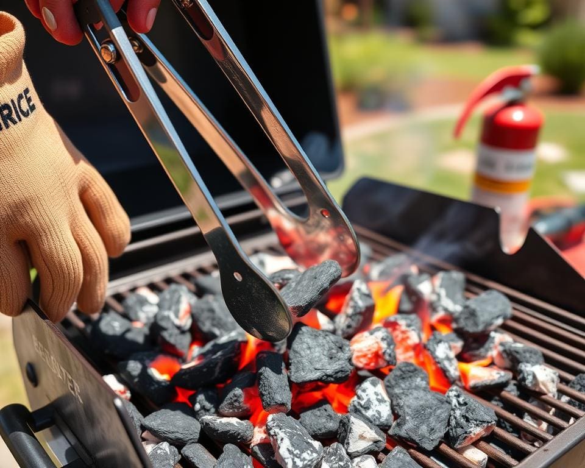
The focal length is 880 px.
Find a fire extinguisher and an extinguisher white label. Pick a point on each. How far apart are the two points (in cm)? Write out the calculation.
Fire extinguisher: at (505, 147), depth ≈ 169.0 cm
Extinguisher white label: at (505, 163), depth ≈ 169.3 cm
Offset in the image plane ≈ 3.0 cm
Depth offset = 169.3 - 169.0 = 0.3 cm
Straight-line distance = √(offset in the image plane² + depth offset²) = √(3.0² + 0.3²) = 3.0 cm
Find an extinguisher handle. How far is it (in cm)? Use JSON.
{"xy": [493, 88], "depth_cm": 170.7}
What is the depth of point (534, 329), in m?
1.394
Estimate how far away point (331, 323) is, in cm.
138.0
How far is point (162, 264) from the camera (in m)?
1.577
